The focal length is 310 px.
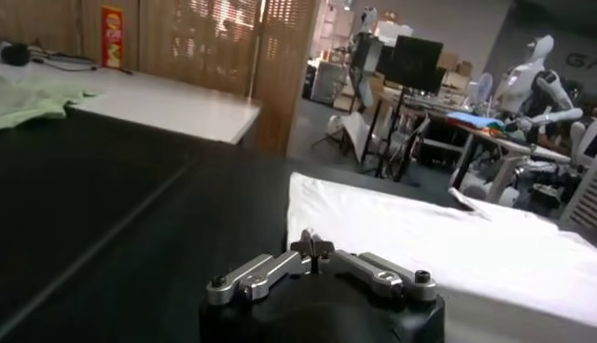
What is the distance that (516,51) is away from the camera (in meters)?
6.269

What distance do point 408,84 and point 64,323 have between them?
233.5cm

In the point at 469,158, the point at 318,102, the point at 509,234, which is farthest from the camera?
the point at 318,102

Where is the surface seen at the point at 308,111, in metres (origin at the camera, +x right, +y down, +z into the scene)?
(0.162, -1.074, 5.398)

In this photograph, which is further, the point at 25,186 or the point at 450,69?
the point at 450,69

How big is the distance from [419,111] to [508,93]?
985 millimetres

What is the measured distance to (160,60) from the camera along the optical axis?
50.97 inches

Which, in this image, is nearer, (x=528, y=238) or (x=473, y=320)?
(x=473, y=320)

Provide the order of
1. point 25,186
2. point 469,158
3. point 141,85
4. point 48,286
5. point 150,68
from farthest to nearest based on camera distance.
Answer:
point 469,158 > point 150,68 > point 141,85 > point 25,186 > point 48,286

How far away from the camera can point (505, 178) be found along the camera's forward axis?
67.80 inches

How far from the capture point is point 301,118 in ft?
15.716

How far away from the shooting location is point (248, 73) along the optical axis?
1.315 meters

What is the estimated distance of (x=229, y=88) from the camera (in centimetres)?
133.2

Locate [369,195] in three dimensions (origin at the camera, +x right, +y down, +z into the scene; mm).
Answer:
(131, 42, 567)

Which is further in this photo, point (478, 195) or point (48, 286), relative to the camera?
point (478, 195)

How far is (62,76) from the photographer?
87.4cm

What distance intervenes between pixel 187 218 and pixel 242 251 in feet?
0.293

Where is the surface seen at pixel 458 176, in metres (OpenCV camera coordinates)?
(1.279, 0.033, 2.446)

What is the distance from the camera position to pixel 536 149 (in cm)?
156.5

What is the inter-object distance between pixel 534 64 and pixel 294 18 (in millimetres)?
2452

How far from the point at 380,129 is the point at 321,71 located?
300.1cm

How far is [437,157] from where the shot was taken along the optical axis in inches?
160.22

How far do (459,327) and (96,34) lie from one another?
5.144 ft
